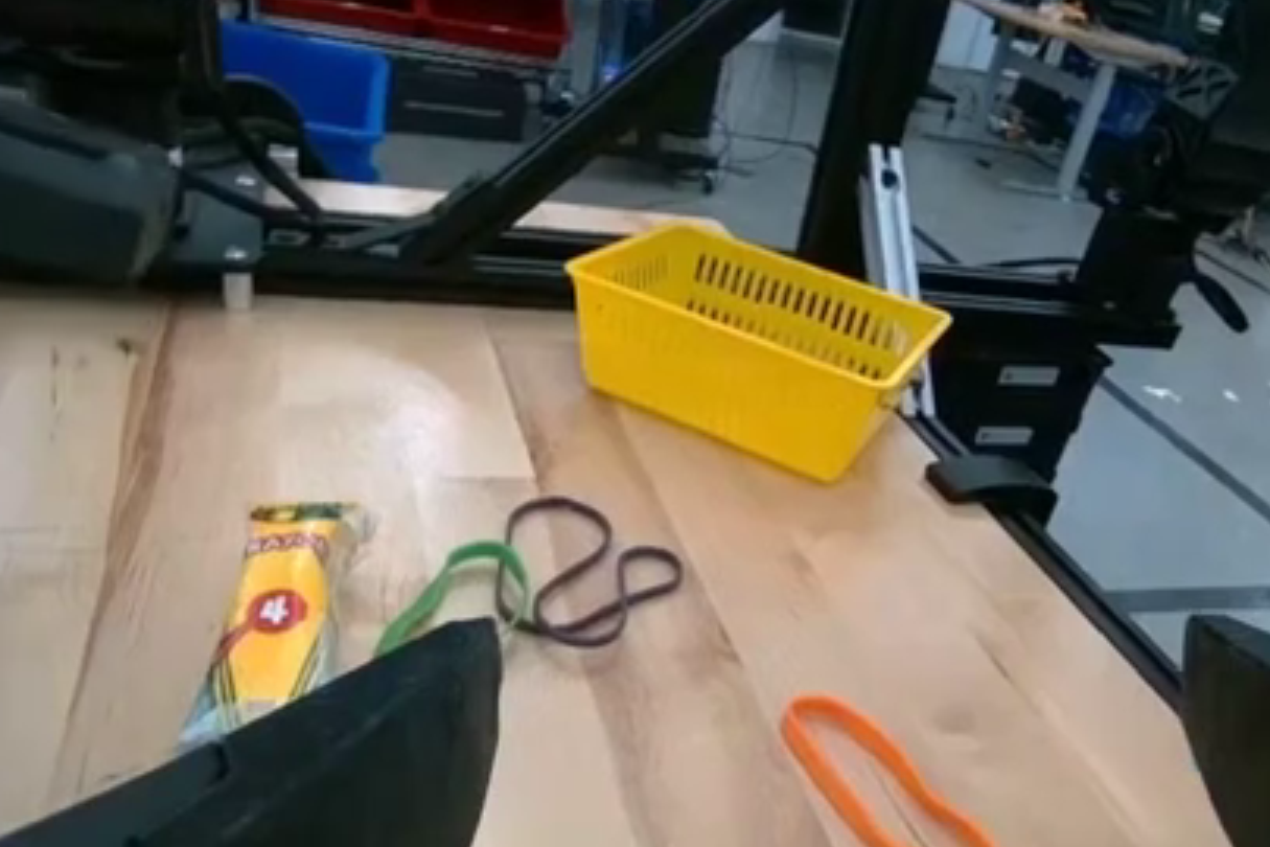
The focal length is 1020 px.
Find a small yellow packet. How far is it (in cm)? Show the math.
Position in the image: (280, 641)
Opposite edges: (229, 614), (334, 648)
Span in pixels = √((334 - 229)² + (648 - 614)²) = 110 px
Actual span ≈ 2.8 cm
Depth = focal length × actual span / span in pixels = 1020 × 2.8 / 110 = 26.0 cm
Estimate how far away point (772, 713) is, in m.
0.311
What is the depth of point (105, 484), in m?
0.334
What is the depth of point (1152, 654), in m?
0.382
